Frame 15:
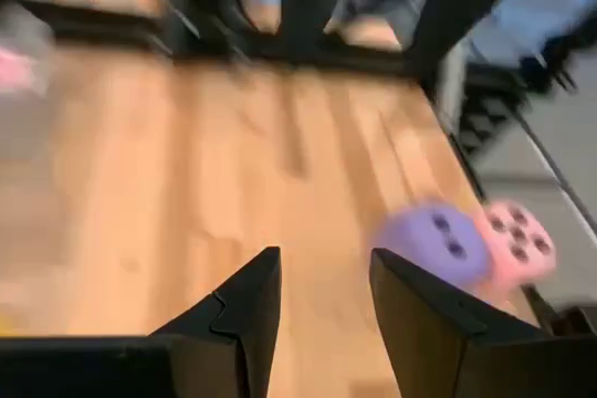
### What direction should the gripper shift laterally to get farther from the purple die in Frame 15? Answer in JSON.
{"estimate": "left"}

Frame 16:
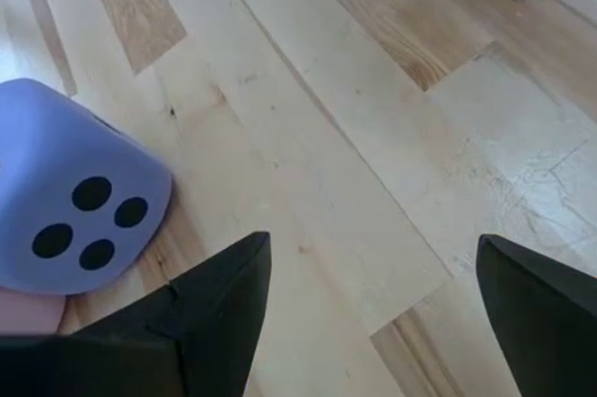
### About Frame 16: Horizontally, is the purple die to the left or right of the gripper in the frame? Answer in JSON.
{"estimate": "left"}

